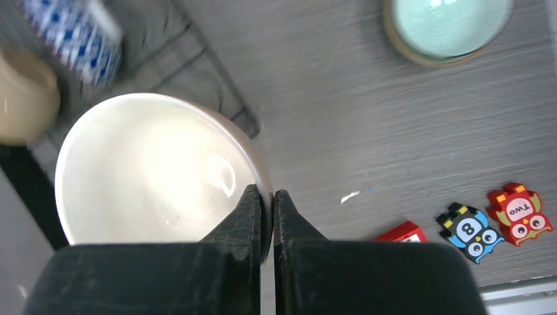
Tell me which of the point at <174, 228> and the point at <17, 132> sits nearer to the lens. Answer in a sentence. Answer: Between the point at <174, 228> and the point at <17, 132>, the one closer to the camera is the point at <174, 228>.
Tell me which of the point at <542, 301> and the point at <195, 194> sits nearer to the lens. Answer in a sentence. Answer: Between the point at <542, 301> and the point at <195, 194>, the one closer to the camera is the point at <195, 194>.
The point at <491, 184> closer than 70 cm to the lens? Answer: Yes.
Give me the range from the camera to the point at <412, 139>. Answer in a sentence. Answer: The point at <412, 139> has a depth from the camera of 37.1 cm.
what depth is the point at <527, 258> at
Answer in a sentence. Answer: The distance between the camera and the point at <527, 258> comes out to 36.7 cm.
